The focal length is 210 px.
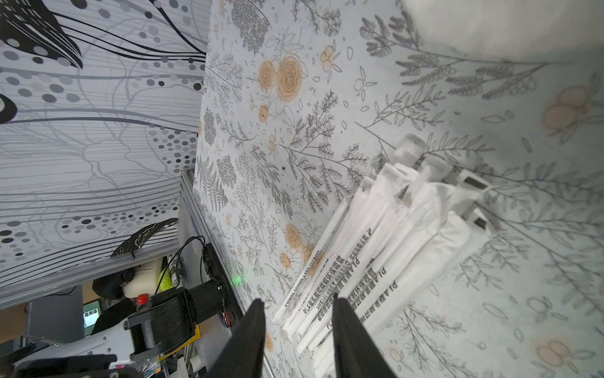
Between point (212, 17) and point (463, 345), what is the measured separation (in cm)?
44.3

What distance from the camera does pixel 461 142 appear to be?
0.390ft

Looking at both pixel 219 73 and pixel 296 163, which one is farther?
pixel 219 73

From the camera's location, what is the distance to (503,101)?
105mm

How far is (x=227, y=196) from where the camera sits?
37.1cm

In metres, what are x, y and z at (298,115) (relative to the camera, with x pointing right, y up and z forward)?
(-0.001, 0.068, 0.212)

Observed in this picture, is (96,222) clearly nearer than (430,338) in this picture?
No

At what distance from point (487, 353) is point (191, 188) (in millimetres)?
574

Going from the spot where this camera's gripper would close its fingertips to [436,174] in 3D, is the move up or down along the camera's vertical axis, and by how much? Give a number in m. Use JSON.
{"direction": "up", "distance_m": 0.059}

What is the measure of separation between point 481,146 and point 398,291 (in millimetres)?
102

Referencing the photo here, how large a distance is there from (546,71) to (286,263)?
253mm

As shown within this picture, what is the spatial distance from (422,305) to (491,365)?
41 mm

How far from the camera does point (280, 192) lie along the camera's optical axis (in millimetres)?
255

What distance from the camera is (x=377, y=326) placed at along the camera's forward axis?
6.92 inches

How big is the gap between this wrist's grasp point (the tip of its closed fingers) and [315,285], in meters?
0.126

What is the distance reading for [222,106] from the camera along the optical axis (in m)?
0.335

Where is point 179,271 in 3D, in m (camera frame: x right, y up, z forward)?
(-0.403, -0.256, 0.710)

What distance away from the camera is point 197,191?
49.6 centimetres

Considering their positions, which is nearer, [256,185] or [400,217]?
[400,217]

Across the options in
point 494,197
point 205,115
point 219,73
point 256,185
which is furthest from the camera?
point 205,115

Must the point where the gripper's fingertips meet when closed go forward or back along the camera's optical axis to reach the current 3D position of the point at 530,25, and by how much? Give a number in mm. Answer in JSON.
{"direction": "back", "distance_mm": 39}

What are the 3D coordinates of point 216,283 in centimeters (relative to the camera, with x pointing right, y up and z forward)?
(-16.5, -17.7, 42.4)

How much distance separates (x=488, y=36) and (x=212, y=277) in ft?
1.617

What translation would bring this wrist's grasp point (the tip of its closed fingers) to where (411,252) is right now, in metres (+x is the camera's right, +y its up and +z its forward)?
(0.073, 0.012, 0.043)

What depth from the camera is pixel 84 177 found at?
0.448 metres

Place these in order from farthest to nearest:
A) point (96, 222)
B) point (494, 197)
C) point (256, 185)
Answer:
point (96, 222) → point (256, 185) → point (494, 197)

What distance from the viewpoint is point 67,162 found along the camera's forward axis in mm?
411
